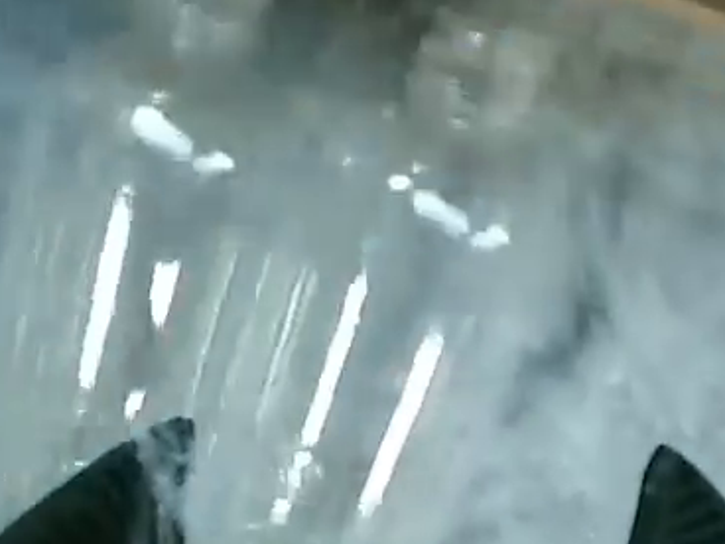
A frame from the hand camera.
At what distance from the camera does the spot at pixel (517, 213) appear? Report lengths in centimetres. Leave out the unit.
16.1
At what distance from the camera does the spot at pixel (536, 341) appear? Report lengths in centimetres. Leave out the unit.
17.0
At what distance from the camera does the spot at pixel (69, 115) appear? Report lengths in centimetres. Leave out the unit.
15.2
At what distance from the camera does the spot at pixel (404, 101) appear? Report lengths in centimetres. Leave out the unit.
15.3
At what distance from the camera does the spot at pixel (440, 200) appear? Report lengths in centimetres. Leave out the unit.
16.0
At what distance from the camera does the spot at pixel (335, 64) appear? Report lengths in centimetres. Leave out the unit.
15.0
